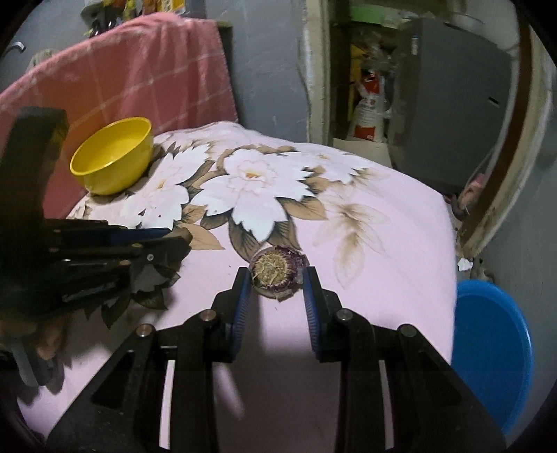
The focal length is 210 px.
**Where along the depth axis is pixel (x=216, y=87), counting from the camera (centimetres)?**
43.8 centimetres.

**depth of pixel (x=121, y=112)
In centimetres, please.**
26.4 centimetres.

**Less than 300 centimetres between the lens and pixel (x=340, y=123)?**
Yes.

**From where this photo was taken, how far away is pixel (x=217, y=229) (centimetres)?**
17.5 centimetres.

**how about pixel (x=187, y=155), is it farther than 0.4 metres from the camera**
No.

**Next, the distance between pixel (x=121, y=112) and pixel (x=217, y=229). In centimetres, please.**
30.4 centimetres.

